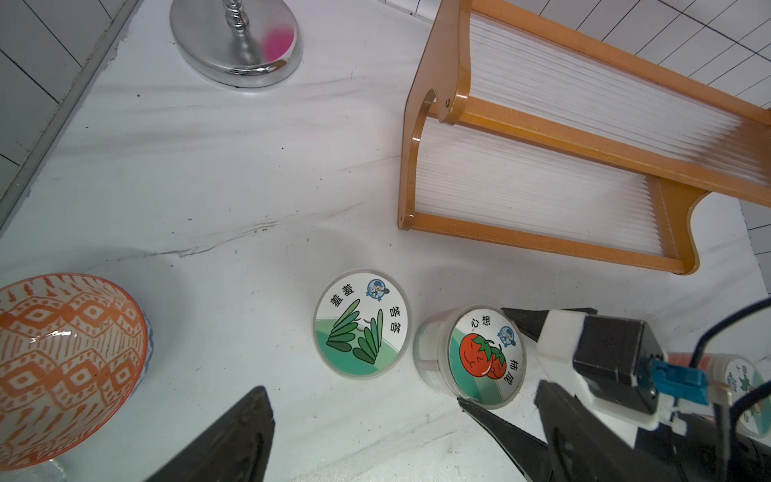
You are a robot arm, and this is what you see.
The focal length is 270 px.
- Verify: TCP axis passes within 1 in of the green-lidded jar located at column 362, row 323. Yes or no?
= no
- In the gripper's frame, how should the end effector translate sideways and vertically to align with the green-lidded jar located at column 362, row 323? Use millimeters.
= 29 left, 64 down
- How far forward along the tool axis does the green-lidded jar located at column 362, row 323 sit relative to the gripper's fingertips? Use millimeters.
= 102
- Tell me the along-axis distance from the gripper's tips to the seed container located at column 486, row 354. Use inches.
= 4.2
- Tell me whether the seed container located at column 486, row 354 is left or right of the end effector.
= right
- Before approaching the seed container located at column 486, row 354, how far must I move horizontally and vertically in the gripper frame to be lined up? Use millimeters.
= 76 right, 100 down
